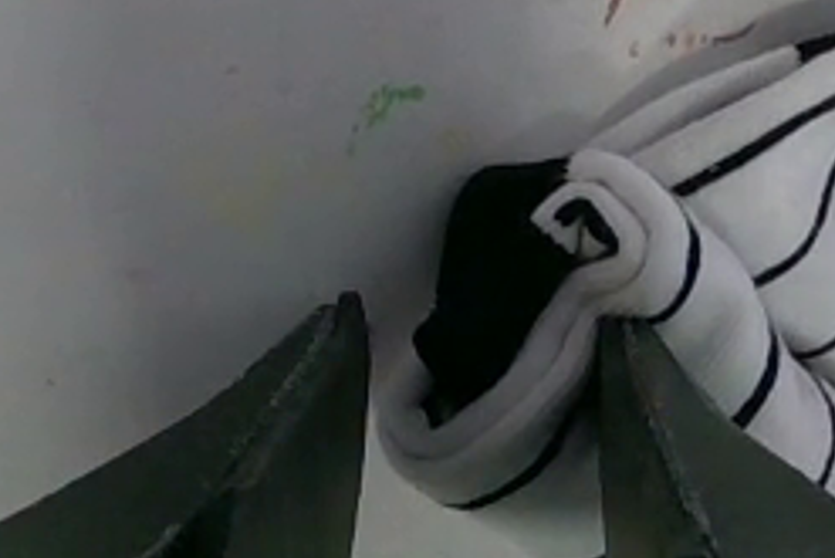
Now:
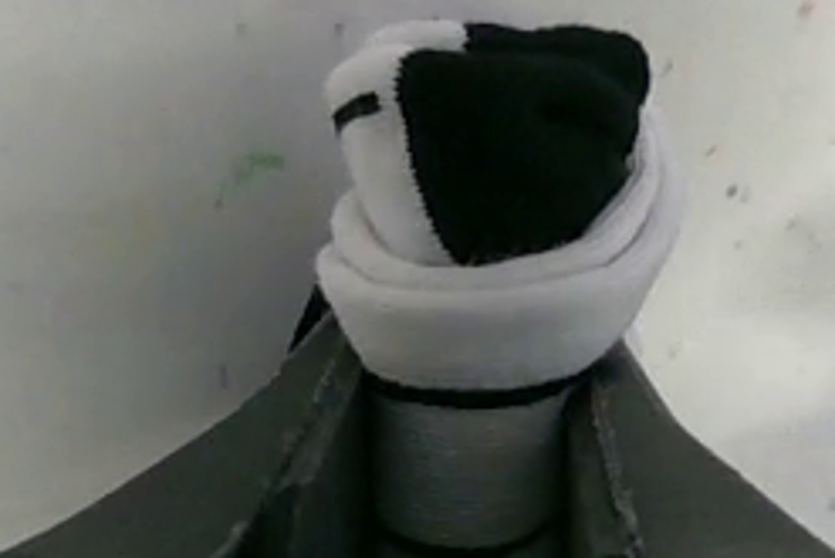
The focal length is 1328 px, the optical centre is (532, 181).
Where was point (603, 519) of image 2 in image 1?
on the gripper
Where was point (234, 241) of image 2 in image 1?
[372, 189]
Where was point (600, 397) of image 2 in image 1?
on the gripper
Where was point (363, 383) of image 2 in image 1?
on the gripper
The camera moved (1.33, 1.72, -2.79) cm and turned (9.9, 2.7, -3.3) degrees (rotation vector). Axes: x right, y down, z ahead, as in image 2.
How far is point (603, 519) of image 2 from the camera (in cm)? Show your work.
In image 1: it moves with the camera, so can't triangulate
Depth ≈ 8.9 cm
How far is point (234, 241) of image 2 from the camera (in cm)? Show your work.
In image 1: (372, 189)
Lens distortion: small
Without the rotation = (372, 189) rotated by (-9.9, -2.7, 3.3) degrees = (298, 410)
Parallax in y = 410 - 241 = 169 px
Pixels from centre = 410 - 181 = 229 px
Depth = (focal length * move down - pixels from centre * move ahead) / parallax = (1328 * 1.72 - 229 * (-2.79)) / 169 = (2284.16 - (-638.91)) / 169 = 2923.07 / 169 = 17.3 cm
